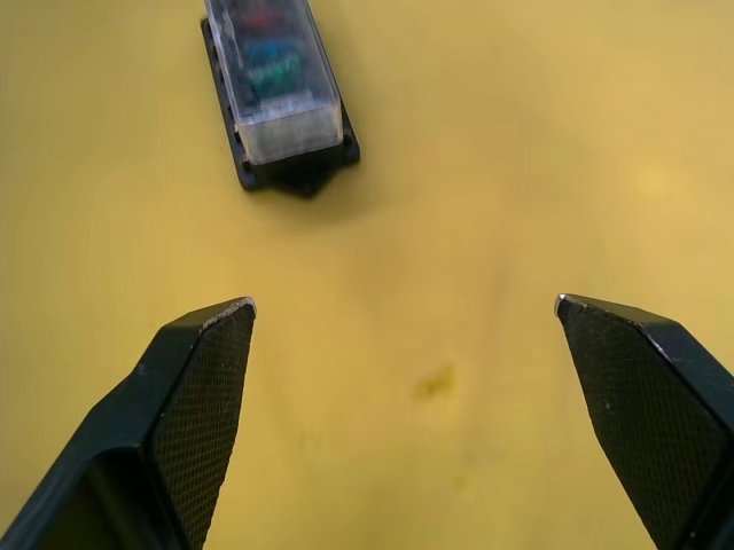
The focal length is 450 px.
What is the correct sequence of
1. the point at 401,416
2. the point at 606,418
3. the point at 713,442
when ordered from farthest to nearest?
the point at 401,416 > the point at 606,418 > the point at 713,442

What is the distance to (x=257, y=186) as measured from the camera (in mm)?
182

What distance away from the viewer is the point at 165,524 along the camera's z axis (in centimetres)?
6.2

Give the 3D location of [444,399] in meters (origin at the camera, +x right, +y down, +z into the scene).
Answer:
(0.027, 0.045, 0.159)

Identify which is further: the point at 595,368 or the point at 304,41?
the point at 304,41

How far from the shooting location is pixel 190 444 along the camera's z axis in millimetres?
67

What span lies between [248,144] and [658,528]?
15.8cm

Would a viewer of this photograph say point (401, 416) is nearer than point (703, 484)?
No

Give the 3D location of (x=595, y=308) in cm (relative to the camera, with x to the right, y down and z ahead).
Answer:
(4.5, 0.7, 8.8)

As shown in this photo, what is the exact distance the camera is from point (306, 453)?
0.139 m

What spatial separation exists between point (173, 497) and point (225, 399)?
23mm

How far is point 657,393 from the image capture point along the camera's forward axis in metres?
0.069

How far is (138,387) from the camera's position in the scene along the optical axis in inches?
2.50

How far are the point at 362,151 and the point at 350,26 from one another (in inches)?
2.76

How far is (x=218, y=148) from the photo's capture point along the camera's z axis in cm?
18.9

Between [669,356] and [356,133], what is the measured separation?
0.507 feet

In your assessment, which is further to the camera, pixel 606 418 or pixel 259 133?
pixel 259 133

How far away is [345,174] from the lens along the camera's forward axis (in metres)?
0.187

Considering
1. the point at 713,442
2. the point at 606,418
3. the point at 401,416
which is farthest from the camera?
the point at 401,416

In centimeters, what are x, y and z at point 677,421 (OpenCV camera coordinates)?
(4.5, 2.2, 6.5)

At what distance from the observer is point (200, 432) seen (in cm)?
7.0

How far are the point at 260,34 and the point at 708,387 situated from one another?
183 mm

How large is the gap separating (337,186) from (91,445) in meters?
0.143
